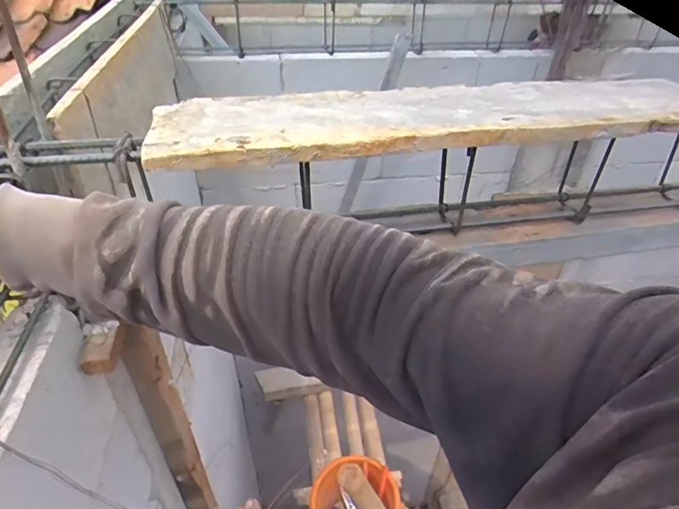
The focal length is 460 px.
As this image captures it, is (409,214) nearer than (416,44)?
Yes

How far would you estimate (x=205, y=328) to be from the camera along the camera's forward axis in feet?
1.115

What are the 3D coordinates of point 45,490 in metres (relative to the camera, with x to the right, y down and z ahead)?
(-0.268, 0.216, 0.427)

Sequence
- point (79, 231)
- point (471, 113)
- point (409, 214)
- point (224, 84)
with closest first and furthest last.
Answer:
1. point (79, 231)
2. point (471, 113)
3. point (409, 214)
4. point (224, 84)

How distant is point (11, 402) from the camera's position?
42.7cm

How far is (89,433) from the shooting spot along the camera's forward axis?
22.17 inches

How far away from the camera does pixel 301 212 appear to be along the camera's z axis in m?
0.335

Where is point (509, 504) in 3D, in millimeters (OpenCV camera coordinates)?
(111, 162, 297)

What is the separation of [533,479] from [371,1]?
197.5 cm

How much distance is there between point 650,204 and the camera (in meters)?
0.713

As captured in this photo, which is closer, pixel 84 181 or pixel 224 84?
pixel 84 181

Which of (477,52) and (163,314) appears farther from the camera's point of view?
(477,52)

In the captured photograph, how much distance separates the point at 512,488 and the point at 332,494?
1.195m

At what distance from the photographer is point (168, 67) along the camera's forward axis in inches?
44.93

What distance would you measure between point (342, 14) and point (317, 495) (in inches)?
75.90

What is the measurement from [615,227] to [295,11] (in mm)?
1771

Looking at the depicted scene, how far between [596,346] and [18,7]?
2.790m

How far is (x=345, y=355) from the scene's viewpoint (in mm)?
335

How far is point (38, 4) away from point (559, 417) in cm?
276.5

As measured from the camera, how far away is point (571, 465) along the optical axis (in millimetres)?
243

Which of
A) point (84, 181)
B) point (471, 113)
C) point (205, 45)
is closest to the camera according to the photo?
point (471, 113)

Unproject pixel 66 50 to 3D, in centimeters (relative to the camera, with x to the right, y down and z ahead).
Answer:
(-46.0, -34.4, 78.6)

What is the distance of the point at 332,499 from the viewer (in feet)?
4.395
